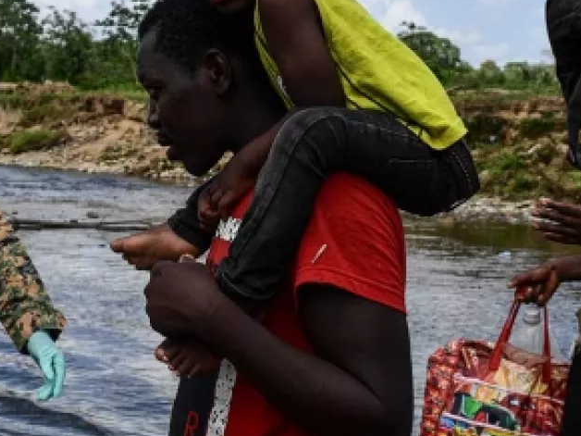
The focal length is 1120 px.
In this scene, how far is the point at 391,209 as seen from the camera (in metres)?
1.75

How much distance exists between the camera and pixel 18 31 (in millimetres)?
60344

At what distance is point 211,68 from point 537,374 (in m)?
1.66

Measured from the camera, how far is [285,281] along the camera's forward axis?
5.58ft

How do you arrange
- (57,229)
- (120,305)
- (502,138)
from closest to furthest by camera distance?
(120,305), (57,229), (502,138)

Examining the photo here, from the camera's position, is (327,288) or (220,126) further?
(220,126)

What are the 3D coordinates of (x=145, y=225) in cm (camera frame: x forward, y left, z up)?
(1672, 216, -11)

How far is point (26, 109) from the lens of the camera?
39389 mm

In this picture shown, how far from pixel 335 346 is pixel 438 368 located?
146 centimetres

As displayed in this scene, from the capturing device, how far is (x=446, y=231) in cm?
1696

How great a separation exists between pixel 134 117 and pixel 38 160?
3288mm

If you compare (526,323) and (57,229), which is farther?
(57,229)

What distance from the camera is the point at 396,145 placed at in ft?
5.71

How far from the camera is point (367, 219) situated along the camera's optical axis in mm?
1676

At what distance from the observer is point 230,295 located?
167cm

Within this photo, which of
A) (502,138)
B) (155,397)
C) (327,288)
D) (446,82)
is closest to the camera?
(327,288)

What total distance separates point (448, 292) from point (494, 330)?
174 cm

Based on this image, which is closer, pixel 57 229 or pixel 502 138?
pixel 57 229

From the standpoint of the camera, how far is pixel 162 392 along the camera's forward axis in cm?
751

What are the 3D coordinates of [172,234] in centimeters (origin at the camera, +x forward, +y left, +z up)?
(215, 23, -3)

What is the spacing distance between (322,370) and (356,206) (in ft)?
0.82

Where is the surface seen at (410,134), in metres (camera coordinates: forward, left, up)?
(1.80, -0.19, 0.13)

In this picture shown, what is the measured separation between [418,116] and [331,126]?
0.79 ft
